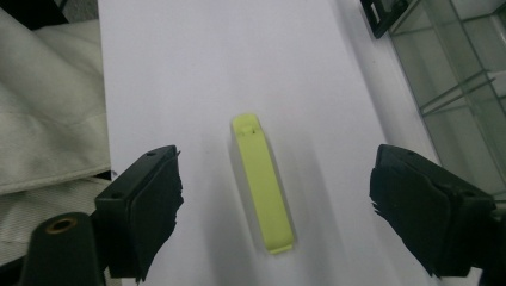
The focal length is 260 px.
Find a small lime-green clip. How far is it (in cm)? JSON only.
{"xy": [253, 149], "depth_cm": 12.4}
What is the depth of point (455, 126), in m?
0.11
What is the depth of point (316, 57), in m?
0.14
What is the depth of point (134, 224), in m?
0.06
